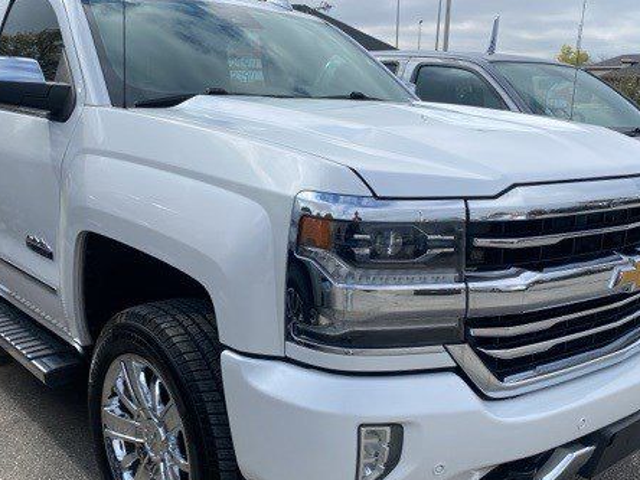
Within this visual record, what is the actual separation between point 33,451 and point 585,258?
241 centimetres

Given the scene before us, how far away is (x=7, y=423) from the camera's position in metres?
3.48

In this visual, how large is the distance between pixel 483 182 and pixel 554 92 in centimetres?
415

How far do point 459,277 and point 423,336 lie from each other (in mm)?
172

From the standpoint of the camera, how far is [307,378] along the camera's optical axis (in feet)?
6.01

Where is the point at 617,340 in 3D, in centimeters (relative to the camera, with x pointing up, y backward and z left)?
(-32, -241, -93)

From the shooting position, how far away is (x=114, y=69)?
2.85m

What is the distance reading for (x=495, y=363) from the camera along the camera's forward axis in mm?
2010

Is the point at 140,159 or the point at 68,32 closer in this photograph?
the point at 140,159

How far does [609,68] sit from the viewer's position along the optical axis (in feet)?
23.2

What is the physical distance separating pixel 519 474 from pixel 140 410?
119 centimetres

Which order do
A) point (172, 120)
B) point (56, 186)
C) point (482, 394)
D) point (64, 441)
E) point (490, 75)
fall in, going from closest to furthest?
point (482, 394) < point (172, 120) < point (56, 186) < point (64, 441) < point (490, 75)

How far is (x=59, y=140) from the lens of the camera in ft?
9.27

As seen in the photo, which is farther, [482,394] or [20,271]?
[20,271]

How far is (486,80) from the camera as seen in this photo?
5.58 m

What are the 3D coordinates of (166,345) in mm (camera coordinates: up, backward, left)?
(-304, -2175, 443)

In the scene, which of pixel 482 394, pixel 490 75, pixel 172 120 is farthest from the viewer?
pixel 490 75

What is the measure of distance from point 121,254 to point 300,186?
1.08 meters

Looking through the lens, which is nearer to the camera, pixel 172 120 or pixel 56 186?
pixel 172 120

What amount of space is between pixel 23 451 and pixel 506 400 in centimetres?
219

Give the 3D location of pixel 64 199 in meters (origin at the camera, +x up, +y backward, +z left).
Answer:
(0.15, -2.75, 0.93)

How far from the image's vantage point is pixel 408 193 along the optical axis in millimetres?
1868

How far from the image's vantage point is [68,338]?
2952 mm
